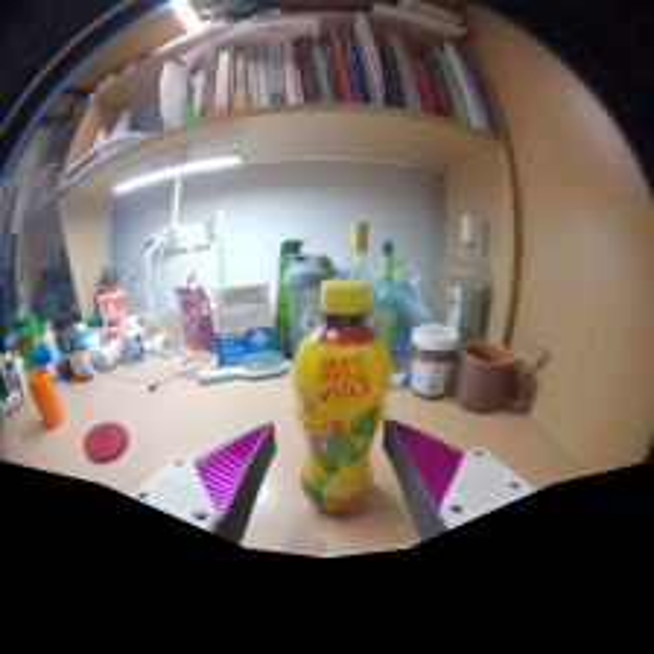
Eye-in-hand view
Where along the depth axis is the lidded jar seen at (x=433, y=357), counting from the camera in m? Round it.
0.37

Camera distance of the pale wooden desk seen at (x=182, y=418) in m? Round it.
0.32

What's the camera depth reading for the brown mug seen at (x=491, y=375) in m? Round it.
0.31

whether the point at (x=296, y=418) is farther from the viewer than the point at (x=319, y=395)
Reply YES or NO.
YES

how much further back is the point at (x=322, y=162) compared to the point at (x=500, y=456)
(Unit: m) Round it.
0.38

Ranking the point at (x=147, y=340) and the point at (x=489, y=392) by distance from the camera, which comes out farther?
point at (x=147, y=340)

